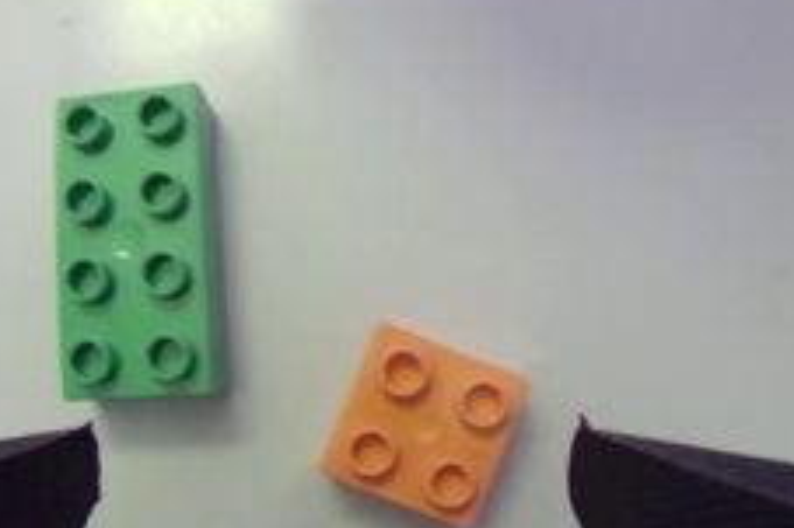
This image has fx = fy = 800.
1. How broad is the orange brick, in cm? Answer in JSON.
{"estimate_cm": 3.1}
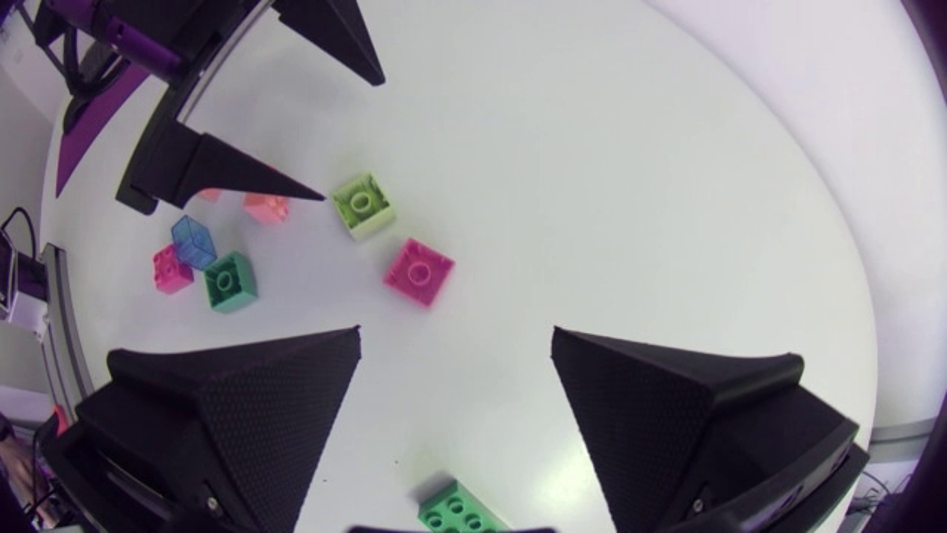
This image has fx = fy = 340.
2. How broad is the small pink brick seen at 419,271, in cm? Answer in JSON.
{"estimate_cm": 3.2}
